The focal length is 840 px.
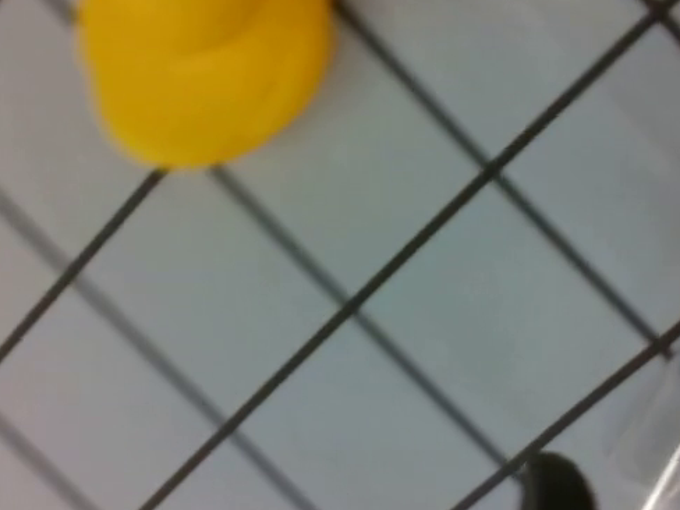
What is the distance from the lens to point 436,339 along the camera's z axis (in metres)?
0.19

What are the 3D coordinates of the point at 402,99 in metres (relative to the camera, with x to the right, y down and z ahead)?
(0.013, -0.032, 0.177)

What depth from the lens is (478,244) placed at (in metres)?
0.18

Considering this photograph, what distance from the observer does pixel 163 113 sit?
0.542 ft

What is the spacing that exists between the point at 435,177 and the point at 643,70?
46 millimetres

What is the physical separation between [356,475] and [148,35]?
0.357ft

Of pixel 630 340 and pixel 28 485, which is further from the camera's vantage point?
pixel 28 485

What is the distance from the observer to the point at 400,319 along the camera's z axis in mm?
187

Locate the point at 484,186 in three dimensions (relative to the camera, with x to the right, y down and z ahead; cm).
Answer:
(3.0, -1.5, 17.7)

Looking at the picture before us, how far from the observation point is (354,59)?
177 mm

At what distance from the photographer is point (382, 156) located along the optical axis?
0.590 ft

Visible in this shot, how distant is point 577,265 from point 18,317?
0.13 m

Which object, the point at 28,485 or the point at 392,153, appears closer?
the point at 392,153

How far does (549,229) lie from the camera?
0.18 m

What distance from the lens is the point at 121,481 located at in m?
0.21

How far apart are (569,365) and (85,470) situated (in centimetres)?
11.9

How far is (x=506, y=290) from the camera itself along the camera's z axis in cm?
18.1

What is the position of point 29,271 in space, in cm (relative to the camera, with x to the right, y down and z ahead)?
(-7.2, 0.4, 19.9)

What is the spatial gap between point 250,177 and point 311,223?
0.66 inches

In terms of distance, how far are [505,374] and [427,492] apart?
1.37 inches
